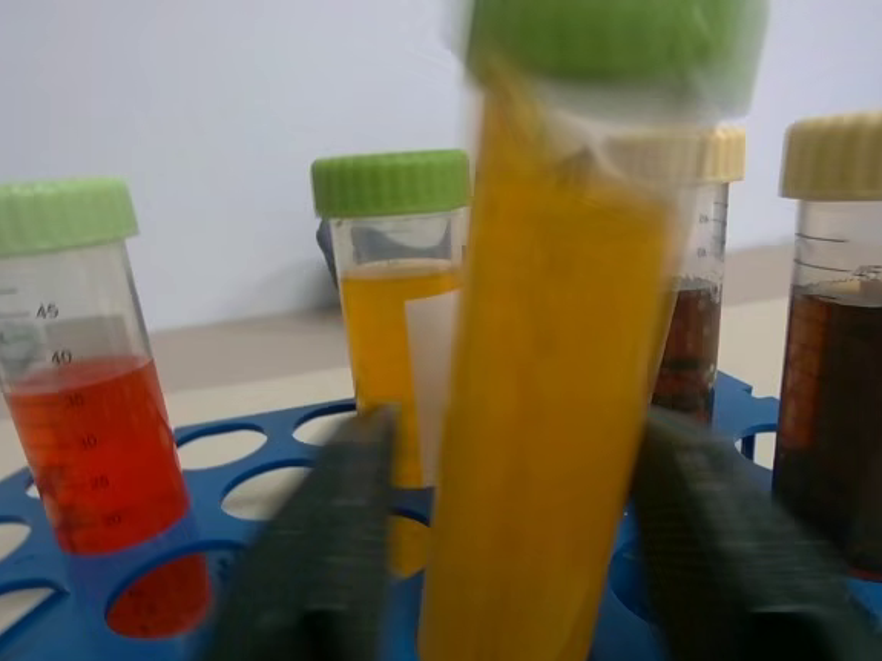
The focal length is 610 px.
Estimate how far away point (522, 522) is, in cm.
8.8
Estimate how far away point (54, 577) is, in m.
0.12
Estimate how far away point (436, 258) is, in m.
0.14
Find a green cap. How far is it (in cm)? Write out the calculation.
Pixel: (414, 183)
Edge pixels: (389, 154), (393, 216)
Apparent size = √((393 - 389)² + (216 - 154)²) = 62 px
Physical size ≈ 1.3 cm
Depth = focal length · physical size / apparent size = 610 · 1.3 / 62 = 12.8 cm
